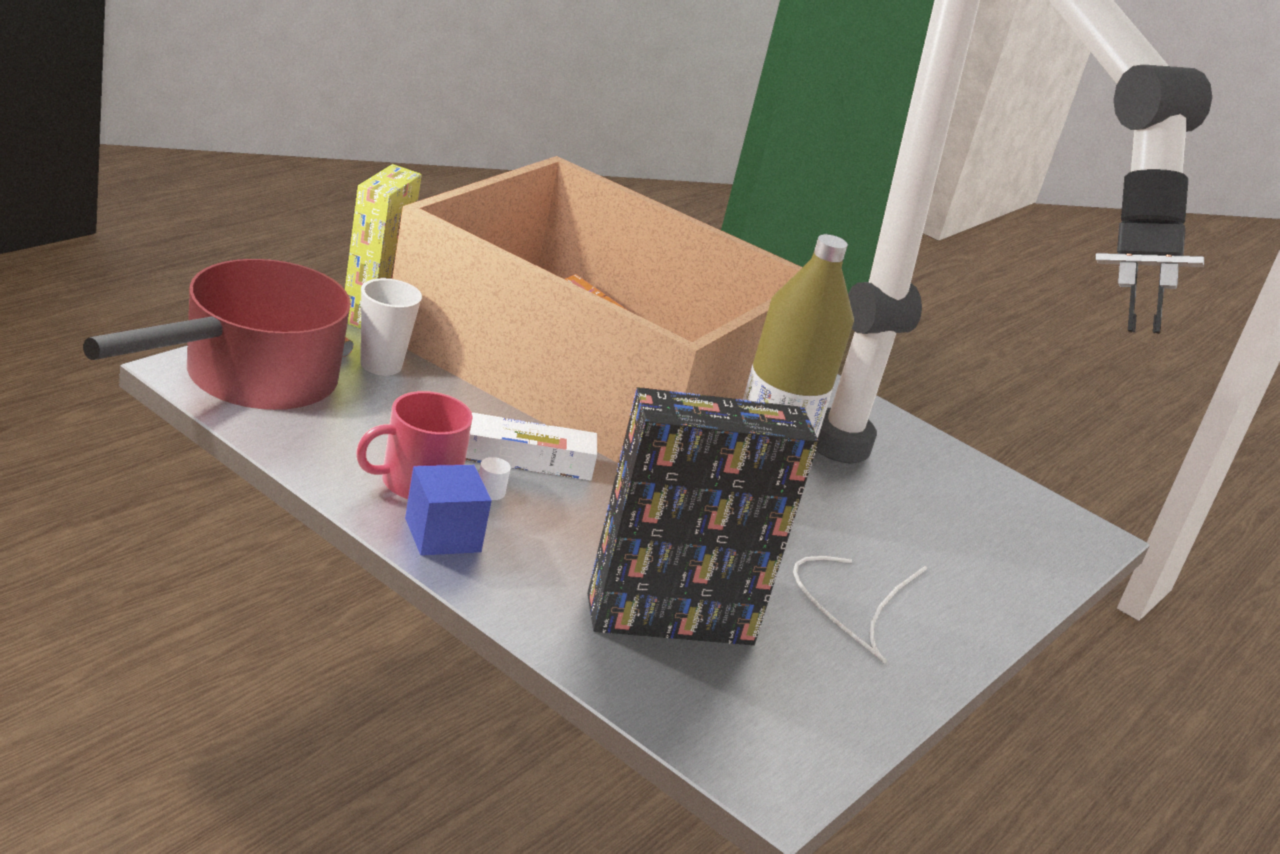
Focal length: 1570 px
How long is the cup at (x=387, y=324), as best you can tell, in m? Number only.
0.11

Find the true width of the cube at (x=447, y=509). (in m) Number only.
0.08

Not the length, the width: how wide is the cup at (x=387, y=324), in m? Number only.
0.06

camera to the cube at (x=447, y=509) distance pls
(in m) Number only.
1.49

